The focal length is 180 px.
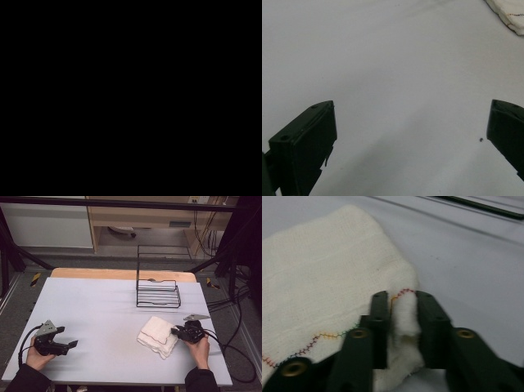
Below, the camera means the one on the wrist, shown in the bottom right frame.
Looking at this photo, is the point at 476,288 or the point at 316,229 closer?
the point at 476,288

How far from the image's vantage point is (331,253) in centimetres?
12.6

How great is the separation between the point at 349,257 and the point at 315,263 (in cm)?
2.5

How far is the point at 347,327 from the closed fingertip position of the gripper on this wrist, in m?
0.04

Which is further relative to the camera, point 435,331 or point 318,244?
point 318,244

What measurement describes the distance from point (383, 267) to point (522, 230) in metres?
0.12

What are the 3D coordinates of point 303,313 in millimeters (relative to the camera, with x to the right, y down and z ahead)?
(-49, 11, 96)

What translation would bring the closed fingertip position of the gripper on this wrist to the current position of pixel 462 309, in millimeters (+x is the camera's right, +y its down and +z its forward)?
(41, 3, 6)

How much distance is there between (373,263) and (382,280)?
0.02 meters

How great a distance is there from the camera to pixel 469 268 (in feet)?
0.43

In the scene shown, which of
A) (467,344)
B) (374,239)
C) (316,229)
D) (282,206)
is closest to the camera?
(467,344)

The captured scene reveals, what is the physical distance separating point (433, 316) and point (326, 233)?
0.11 m

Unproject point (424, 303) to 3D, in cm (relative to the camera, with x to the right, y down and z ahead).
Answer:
(1.4, 0.4, 8.1)

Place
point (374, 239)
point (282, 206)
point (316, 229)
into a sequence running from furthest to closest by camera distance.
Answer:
point (282, 206) → point (316, 229) → point (374, 239)

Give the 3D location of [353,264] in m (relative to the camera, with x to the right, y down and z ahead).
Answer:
(-0.026, -0.020, 0.116)

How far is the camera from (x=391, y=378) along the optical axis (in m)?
0.08

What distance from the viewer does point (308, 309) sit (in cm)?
9.7

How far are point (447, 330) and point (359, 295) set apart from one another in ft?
0.17

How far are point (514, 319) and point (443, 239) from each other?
3.09 inches

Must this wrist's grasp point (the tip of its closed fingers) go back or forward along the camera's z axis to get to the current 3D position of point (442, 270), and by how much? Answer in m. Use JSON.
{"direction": "forward", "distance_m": 0.021}

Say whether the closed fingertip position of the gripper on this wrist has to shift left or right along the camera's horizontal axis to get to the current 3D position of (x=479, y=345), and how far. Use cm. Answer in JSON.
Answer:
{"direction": "right", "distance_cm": 2.5}

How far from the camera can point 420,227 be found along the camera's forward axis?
15.7 cm

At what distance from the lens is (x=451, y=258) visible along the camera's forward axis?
13.8 centimetres

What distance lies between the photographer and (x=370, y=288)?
100mm

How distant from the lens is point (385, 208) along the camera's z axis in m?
0.17

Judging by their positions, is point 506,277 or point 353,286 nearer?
point 353,286

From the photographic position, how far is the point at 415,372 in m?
0.08
